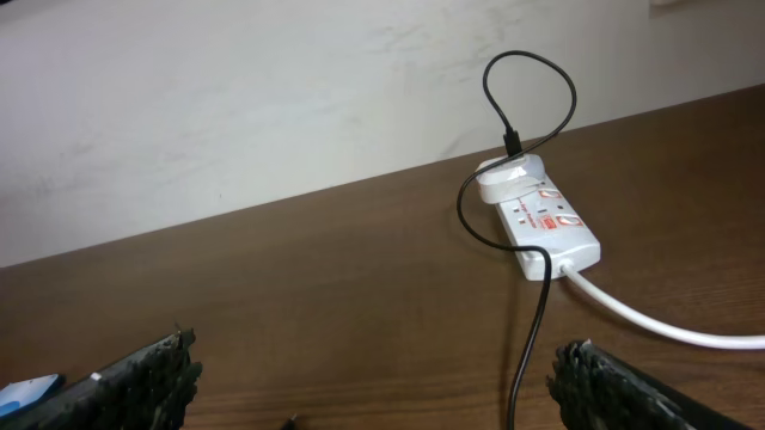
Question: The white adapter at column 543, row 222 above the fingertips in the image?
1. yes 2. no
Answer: 1. yes

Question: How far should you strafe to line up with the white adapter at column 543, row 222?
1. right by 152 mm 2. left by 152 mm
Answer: 1. right by 152 mm

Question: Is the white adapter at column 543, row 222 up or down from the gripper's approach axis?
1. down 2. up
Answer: 1. down

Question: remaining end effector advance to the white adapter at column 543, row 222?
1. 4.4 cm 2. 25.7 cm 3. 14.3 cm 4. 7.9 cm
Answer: 2. 25.7 cm

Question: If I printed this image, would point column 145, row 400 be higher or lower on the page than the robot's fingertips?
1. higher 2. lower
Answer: 2. lower

